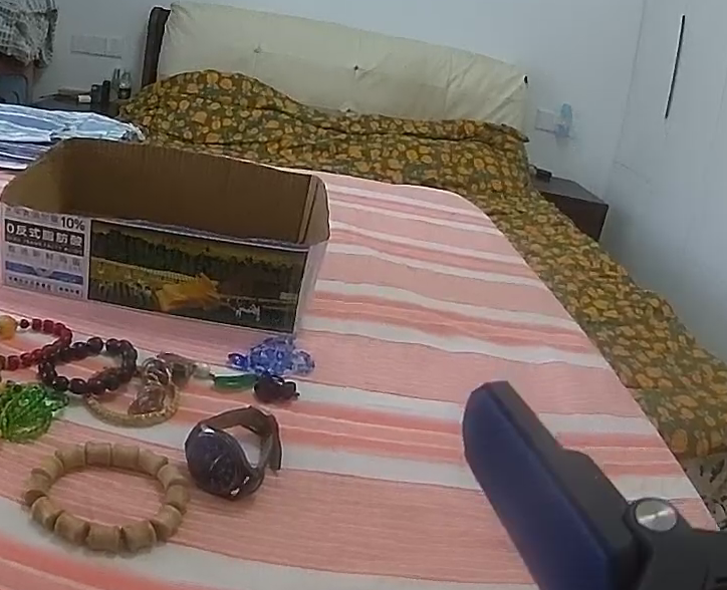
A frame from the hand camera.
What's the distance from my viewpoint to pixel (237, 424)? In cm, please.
~39.2cm
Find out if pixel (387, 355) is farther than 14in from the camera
yes
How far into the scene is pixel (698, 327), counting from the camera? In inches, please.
~89.1in
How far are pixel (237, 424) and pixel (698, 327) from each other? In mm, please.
~2377mm
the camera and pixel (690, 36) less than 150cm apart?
no
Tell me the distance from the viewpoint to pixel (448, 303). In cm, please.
~67.5cm
